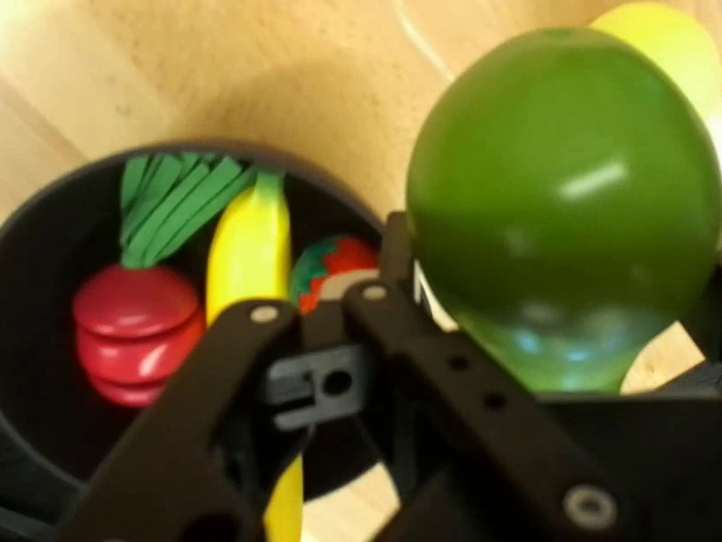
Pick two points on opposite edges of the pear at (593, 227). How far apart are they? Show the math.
Real size ~ 7.4 cm
Edge pixels: (443, 94), (687, 310)
Apparent size = sqrt((687 - 443)**2 + (310 - 94)**2) = 326 px
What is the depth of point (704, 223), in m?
0.136
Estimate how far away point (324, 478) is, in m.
0.287
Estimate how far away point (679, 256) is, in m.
0.135
